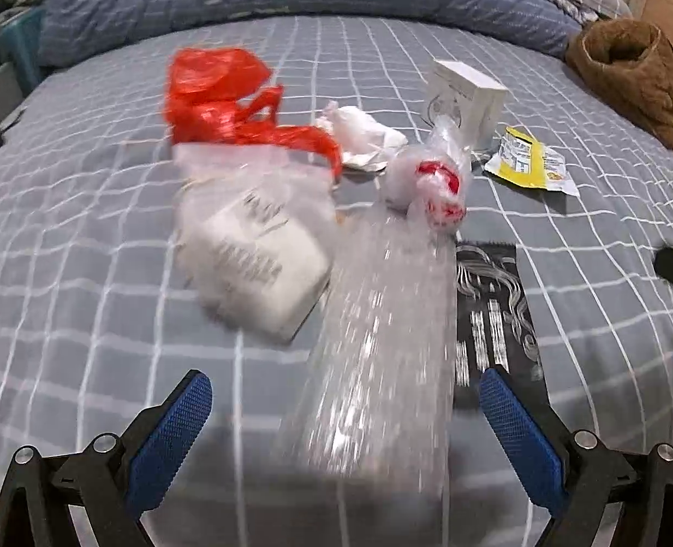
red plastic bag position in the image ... (222,93)
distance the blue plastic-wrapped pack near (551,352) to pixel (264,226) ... Not visible.
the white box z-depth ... 25 cm.
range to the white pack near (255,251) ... 16 cm.
